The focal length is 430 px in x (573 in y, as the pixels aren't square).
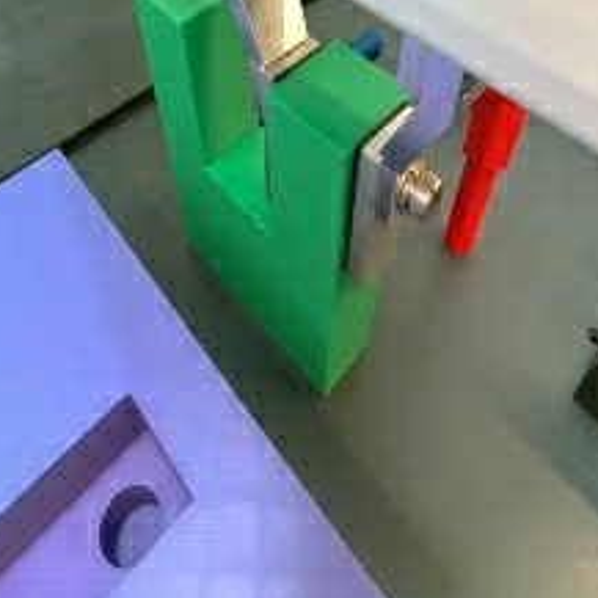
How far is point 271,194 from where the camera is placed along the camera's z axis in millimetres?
153

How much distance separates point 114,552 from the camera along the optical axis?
13.9 centimetres

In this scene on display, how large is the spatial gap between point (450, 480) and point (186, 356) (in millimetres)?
110

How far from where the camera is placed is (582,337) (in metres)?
0.201

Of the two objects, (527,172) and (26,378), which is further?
(527,172)

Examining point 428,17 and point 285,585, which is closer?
point 428,17

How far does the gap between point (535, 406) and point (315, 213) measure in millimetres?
121

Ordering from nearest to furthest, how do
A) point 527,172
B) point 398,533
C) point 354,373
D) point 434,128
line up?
point 434,128
point 398,533
point 354,373
point 527,172

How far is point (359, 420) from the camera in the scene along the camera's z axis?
0.183 m

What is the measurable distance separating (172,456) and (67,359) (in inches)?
1.75

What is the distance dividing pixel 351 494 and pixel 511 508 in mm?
62

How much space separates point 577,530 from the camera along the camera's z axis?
0.529 ft

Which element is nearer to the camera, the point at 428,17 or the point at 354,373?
the point at 428,17

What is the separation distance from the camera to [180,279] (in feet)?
0.722

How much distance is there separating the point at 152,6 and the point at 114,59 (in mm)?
138

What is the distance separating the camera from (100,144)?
0.271 m

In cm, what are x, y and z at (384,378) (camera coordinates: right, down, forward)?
(3.8, 2.7, 19.2)

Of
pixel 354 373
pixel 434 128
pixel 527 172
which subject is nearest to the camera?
pixel 434 128

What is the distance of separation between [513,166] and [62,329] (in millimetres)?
246

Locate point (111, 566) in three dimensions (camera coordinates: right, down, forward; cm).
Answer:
(-5.6, 6.0, 12.8)

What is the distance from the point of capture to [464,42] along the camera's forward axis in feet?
0.220

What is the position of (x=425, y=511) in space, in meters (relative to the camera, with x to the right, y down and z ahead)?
(0.049, 0.062, 0.165)

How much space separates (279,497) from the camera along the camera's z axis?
0.116 m
